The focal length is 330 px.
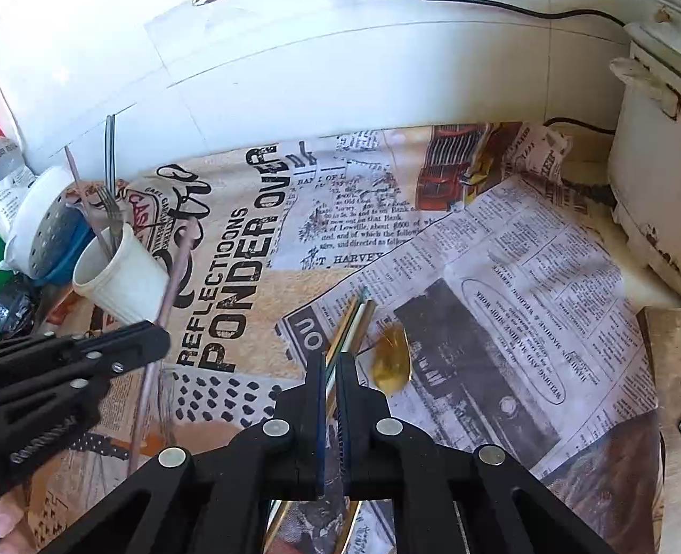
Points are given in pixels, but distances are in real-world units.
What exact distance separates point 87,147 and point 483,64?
0.578 m

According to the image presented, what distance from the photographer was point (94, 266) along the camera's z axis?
0.298 m

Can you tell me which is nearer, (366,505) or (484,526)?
(484,526)

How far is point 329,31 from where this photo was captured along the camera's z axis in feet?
0.887

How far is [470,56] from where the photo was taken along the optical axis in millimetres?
272

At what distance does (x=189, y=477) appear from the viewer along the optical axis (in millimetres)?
57

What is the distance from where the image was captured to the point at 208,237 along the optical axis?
38.7cm

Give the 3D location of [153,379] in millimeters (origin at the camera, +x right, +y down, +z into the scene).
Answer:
(-187, 103, 282)

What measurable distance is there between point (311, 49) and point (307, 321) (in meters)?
0.282

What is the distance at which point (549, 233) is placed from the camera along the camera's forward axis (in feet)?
0.927

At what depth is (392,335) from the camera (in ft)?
0.850

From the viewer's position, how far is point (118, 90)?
316 millimetres

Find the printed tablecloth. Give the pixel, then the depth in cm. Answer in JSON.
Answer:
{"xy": [249, 271], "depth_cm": 33.7}

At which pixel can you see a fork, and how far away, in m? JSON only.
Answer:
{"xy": [110, 207], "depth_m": 0.280}

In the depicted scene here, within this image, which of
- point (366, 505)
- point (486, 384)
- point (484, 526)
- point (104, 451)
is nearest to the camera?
point (484, 526)

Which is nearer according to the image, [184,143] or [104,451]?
[104,451]

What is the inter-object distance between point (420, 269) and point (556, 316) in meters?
0.131

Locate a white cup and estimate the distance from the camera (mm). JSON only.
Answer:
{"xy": [123, 275], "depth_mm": 273}

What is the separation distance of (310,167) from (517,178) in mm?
257

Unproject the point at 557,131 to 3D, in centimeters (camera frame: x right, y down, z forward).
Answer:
(23.6, -15.6, 27.4)
